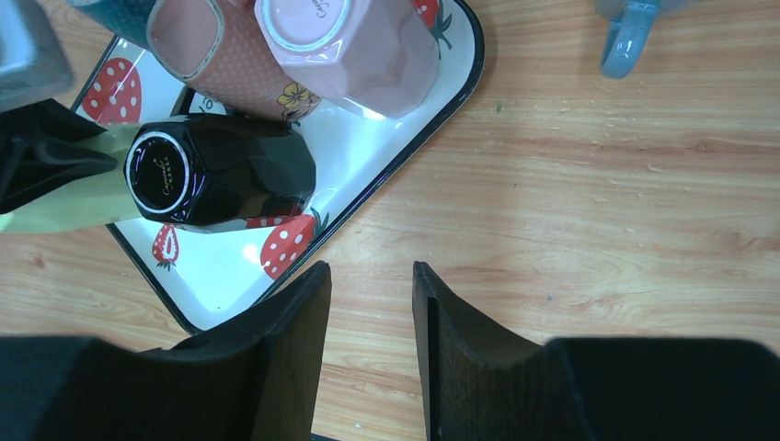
> Hey, the place where the black mug near (222, 171) is: how would the dotted salmon mug near (207, 46) have to move to get there, in the camera's left/right, up/down and forward/back?
right: 0.2 cm, down: 6.6 cm and forward: 1.6 cm
> From the pale blue handle near (630, 37) to the black mug near (222, 171): what is the 3D move in camera-relative left/right, up/down and forward/back?
left: 21.0 cm, down: 5.8 cm and forward: 4.6 cm
> Given a 3 cm finger opening, is the black mug near (222, 171) too wide?
yes
> Which way, closer to the camera or farther from it, must the dotted salmon mug near (207, 46) be carried to arrive at the tray near (244, 274)?
farther
> Which horizontal direction in the frame leads the pale blue handle near (630, 37) to the pink mug near (353, 42)?
left
> Which horizontal direction does the tray near (244, 274) take toward the pale blue handle near (630, 37) in this image, right or left?
right
